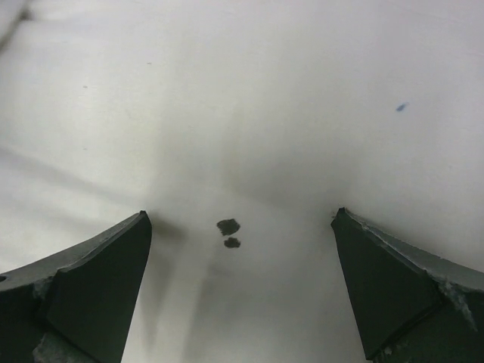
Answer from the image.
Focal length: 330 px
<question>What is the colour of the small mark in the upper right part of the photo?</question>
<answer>The small mark is blue.</answer>
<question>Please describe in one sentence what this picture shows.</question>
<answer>Two dark gripper fingers extend over a pale, softly shaded surface that bears a few small dark marks and a small blue mark.</answer>
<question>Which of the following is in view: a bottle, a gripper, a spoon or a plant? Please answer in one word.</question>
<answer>Gripper</answer>
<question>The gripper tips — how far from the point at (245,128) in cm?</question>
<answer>4 centimeters</answer>
